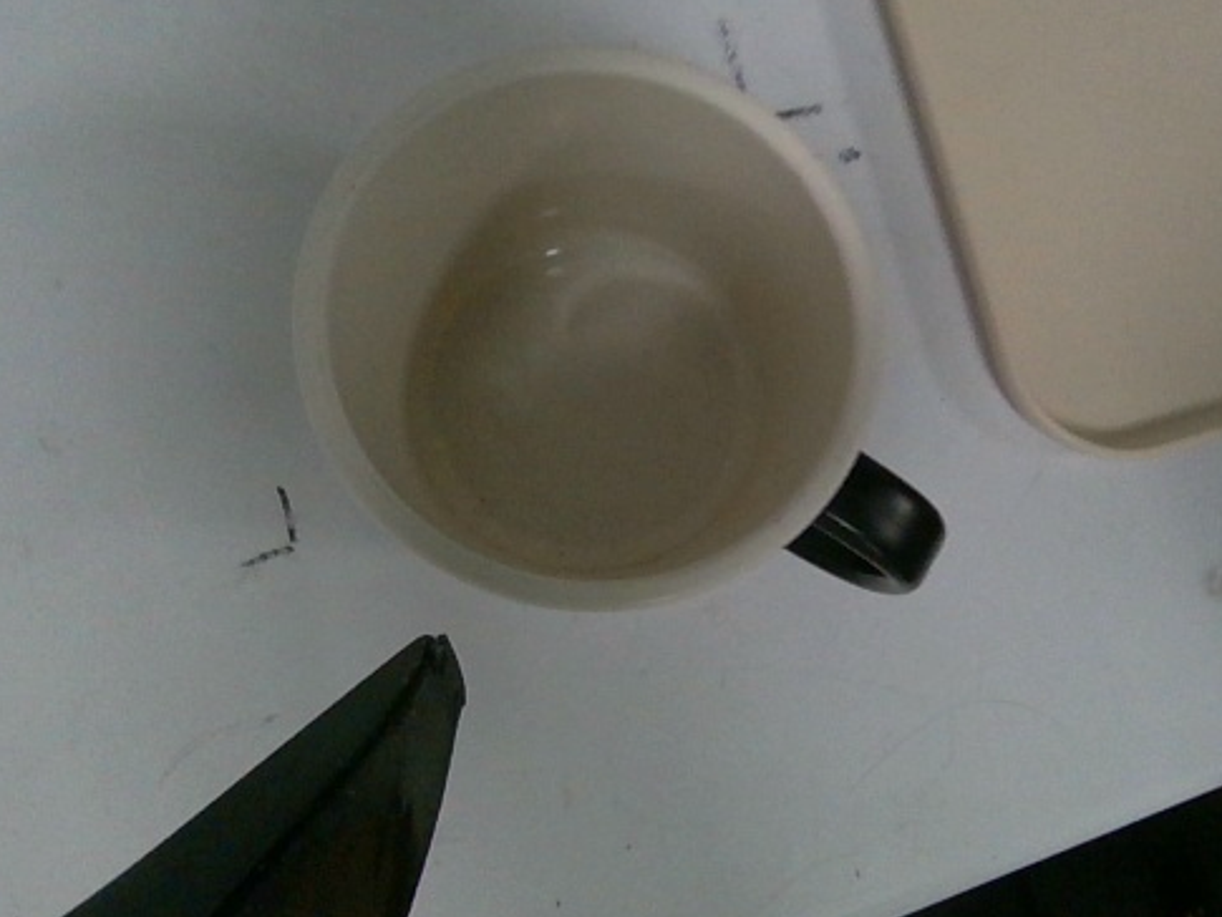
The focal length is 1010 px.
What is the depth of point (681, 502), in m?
0.249
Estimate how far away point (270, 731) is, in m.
0.228
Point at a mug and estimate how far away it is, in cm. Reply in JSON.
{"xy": [588, 323], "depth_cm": 25.0}
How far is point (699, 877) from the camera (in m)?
0.243
